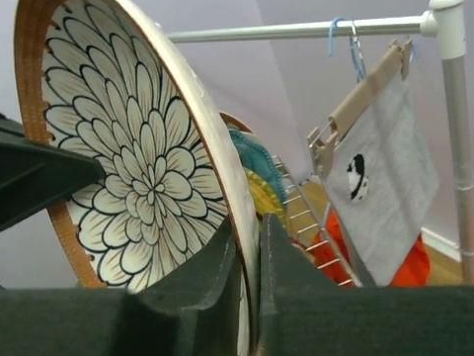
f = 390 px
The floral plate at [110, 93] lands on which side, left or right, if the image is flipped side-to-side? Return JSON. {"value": "right"}
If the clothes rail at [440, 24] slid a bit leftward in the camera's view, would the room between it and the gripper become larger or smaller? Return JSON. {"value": "smaller"}
